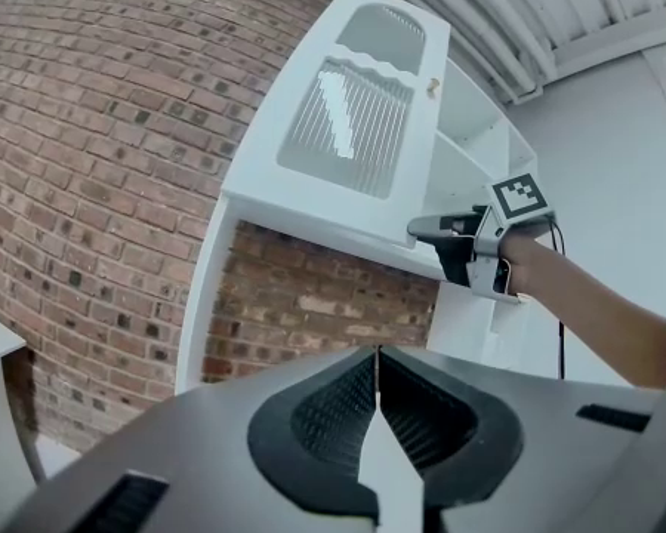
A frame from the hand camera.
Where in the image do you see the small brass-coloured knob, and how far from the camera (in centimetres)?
x=431, y=86, 35.4 cm
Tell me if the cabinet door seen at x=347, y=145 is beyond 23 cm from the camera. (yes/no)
yes
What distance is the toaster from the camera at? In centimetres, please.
I don't see a toaster.
